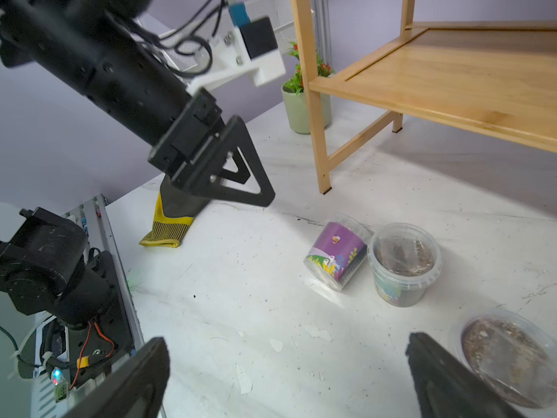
| the point at (338, 355) depth (from camera) | 268 millimeters |
| depth difference (the point at (215, 367) farther than the point at (146, 48)) | 96 millimeters |
| camera-to-point at (84, 186) distance | 584 millimeters |
| the point at (215, 367) to the point at (146, 48) straight line | 297 millimeters |
| distance the point at (231, 338) to the point at (151, 410) | 235 millimeters |
